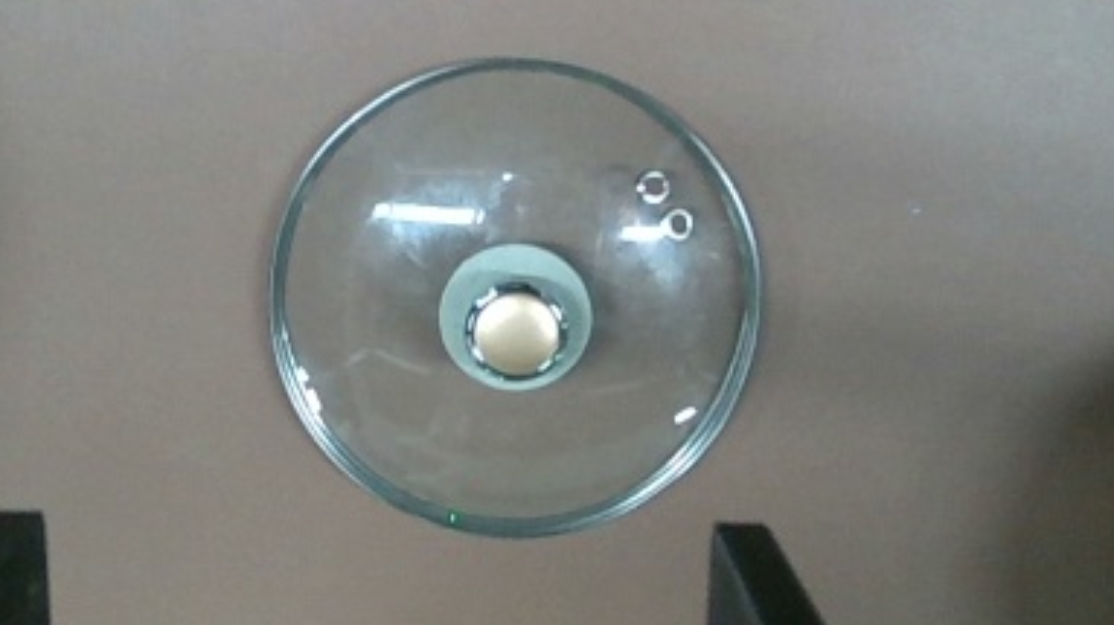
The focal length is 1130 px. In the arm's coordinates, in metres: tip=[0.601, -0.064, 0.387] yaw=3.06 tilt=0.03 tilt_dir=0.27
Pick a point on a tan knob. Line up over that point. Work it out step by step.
Tan knob: at (516, 327)
Where the gripper would land: (452, 206)
Gap right in the image ≈ 0.029 m
Gap up in the image ≈ -0.046 m
Image right, in the arm's axes = (cos(yaw), sin(yaw)) = (cos(3.06), sin(3.06)) = (-0.997, 0.082)
Image up, in the arm's axes = (-sin(yaw), cos(yaw)) = (-0.082, -0.997)
Move = gap right · image right + gap up · image up = 0.029 · (-0.997, 0.082) + (-0.046) · (-0.082, -0.997) = (-0.025, 0.048) m
Goal = tip + move = (0.601, -0.064) + (-0.025, 0.048) = (0.576, -0.016) m
Length of the move = √((-0.025)² + 0.048²) = 0.054 m
Lined up before moving (within 0.02 m)? 0.054 ≥ 0.02, so no
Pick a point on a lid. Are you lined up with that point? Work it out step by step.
Lid: at (516, 254)
Where the gripper would land: (452, 206)
Gap right in the image ≈ 0.030 m
Gap up in the image ≈ -0.019 m
Image right, in the arm's axes = (cos(yaw), sin(yaw)) = (cos(3.06), sin(3.06)) = (-0.997, 0.082)
Image up, in the arm's axes = (-sin(yaw), cos(yaw)) = (-0.082, -0.997)
Move = gap right · image right + gap up · image up = 0.030 · (-0.997, 0.082) + (-0.019) · (-0.082, -0.997) = (-0.028, 0.021) m
Goal = tip + move = (0.601, -0.064) + (-0.028, 0.021) = (0.573, -0.043) m
Length of the move = √((-0.028)² + 0.021²) = 0.035 m
Lined up (within 0.02 m)? 0.035 ≥ 0.02, so no
